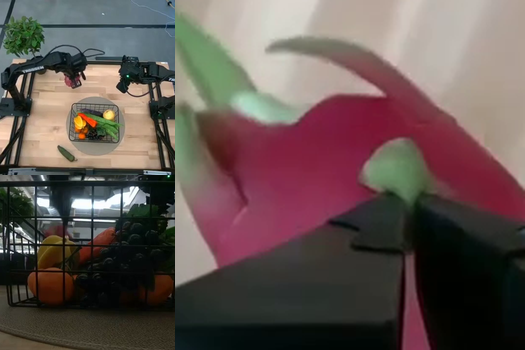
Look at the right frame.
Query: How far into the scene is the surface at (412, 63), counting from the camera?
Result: About 12.8 inches.
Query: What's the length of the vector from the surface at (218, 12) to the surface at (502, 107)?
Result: About 7.6 inches.
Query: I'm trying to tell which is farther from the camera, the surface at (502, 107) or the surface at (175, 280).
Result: The surface at (175, 280).
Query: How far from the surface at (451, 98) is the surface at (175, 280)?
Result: About 8.6 inches.
